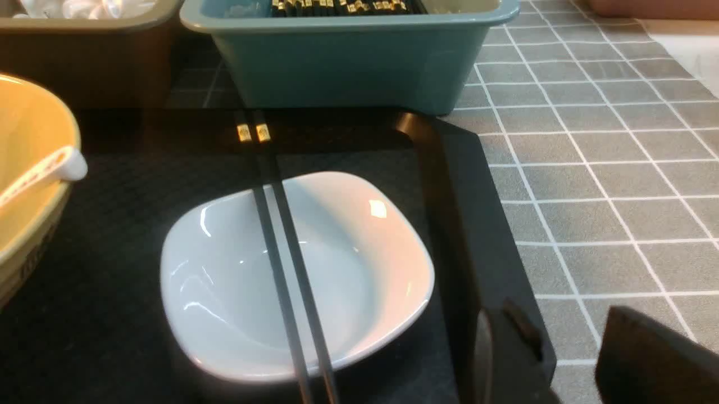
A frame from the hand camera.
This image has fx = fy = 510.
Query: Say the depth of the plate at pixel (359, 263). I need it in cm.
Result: 28.0 cm.
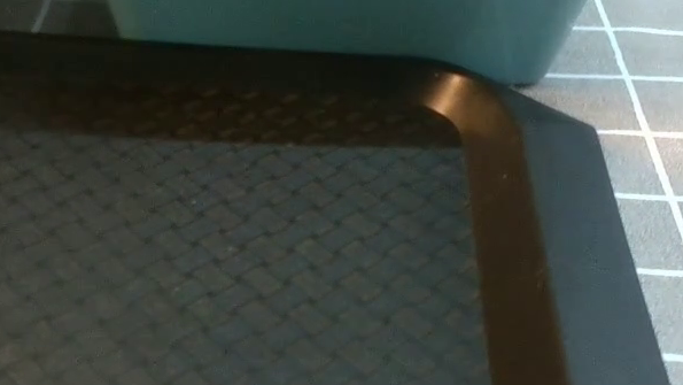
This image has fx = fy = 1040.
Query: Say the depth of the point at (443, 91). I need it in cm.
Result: 39.5 cm.
